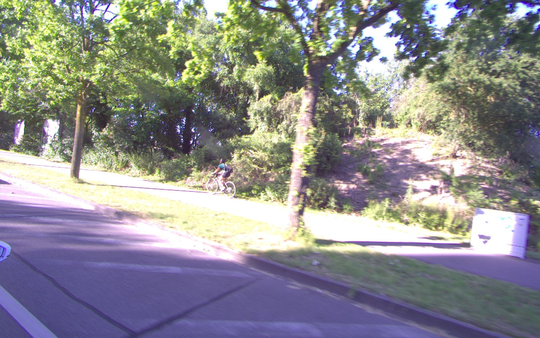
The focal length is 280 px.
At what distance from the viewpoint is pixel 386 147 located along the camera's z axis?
17.0m

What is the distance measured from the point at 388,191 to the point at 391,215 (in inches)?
99.9

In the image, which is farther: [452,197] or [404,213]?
[452,197]

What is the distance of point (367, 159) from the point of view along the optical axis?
52.1ft

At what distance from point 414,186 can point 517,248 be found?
20.0 feet

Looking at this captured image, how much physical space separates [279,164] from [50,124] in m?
26.5

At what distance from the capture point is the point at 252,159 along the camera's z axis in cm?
1541

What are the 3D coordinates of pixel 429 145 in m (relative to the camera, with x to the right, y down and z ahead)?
(9.79, -1.85, 17.23)

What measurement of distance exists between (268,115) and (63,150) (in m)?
16.5

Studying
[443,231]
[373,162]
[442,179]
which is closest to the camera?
[443,231]

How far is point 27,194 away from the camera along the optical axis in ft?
27.7

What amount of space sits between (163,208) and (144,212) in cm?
115

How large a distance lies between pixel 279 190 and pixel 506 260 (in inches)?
303

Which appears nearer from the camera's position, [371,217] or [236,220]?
[236,220]

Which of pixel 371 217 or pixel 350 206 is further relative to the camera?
pixel 350 206

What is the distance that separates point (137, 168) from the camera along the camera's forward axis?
17588 millimetres

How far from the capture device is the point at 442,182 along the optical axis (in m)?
12.9

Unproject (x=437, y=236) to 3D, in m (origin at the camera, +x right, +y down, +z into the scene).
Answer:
(5.32, 1.84, 8.88)

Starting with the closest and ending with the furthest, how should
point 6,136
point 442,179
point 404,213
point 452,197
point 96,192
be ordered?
point 96,192, point 404,213, point 452,197, point 442,179, point 6,136

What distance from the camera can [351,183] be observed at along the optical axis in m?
14.1

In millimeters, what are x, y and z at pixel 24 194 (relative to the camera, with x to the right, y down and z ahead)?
(-7531, 516, 8453)

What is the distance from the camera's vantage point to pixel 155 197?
34.0ft

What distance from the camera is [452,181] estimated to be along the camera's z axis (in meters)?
13.2
